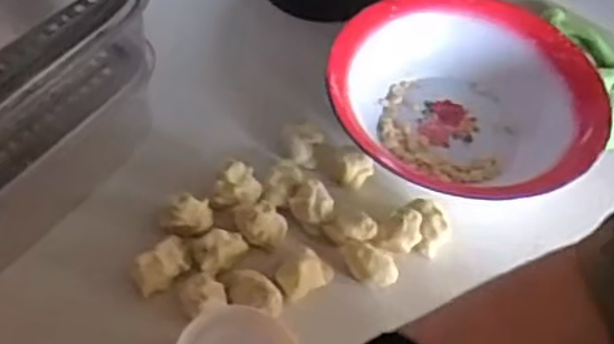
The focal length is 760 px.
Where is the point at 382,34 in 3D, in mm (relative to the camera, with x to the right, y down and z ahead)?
(77, -142, 793)

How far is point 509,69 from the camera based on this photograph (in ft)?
2.706

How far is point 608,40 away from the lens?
82.9 centimetres

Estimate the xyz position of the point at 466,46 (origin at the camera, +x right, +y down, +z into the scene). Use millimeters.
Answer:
(166, -132, 815)

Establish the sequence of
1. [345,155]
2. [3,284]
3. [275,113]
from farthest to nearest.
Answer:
1. [275,113]
2. [345,155]
3. [3,284]

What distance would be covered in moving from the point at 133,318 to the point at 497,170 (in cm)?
37.0

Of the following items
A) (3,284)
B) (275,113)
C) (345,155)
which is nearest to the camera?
(3,284)

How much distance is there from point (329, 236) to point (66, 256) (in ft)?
0.758

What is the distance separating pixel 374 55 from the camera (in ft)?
2.615

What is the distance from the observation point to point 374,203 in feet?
2.344

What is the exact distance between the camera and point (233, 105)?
2.563 feet

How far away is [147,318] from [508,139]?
40.3 cm

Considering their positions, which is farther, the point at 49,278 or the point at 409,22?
the point at 409,22

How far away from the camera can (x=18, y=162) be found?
2.005 ft

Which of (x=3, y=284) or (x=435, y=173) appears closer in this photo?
(x=3, y=284)

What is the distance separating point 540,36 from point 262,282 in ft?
1.313

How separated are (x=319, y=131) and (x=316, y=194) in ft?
0.246

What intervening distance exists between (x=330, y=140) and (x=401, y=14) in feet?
0.560

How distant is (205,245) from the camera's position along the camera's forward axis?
0.636 metres

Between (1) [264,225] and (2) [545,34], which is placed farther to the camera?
(2) [545,34]

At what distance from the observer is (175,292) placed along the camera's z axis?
0.624 m

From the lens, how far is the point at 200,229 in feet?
2.143

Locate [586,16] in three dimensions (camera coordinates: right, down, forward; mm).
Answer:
(305, -172, 871)
